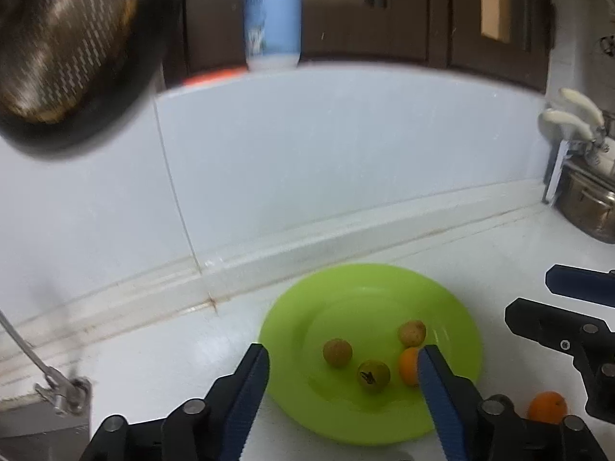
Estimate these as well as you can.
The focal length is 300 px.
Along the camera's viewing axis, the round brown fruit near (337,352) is 253 mm out.
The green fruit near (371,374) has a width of 27 mm.
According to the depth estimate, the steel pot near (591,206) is 431 mm from the camera.
